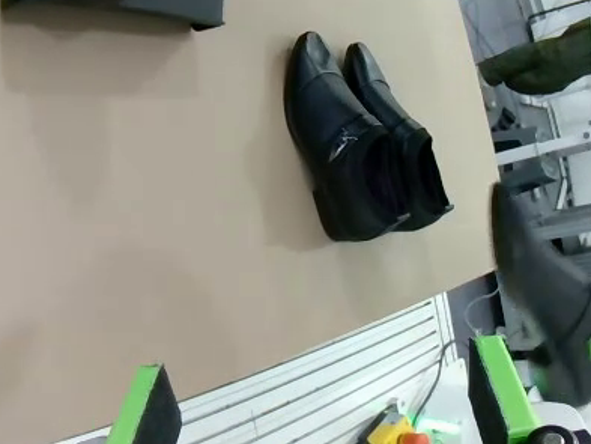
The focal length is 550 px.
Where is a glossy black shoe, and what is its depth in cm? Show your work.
Location: (429, 203)
Edge pixels: (367, 49), (429, 223)
Size in the image = √((429 - 367)² + (223 - 49)²) = 185 px
True size ≈ 25.9 cm
Distance from the camera = focal length × true size / size in the image = 550 × 25.9 / 185 = 77.0 cm
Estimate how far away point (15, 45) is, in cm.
43.2
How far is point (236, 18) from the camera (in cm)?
62.9
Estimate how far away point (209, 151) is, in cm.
57.4
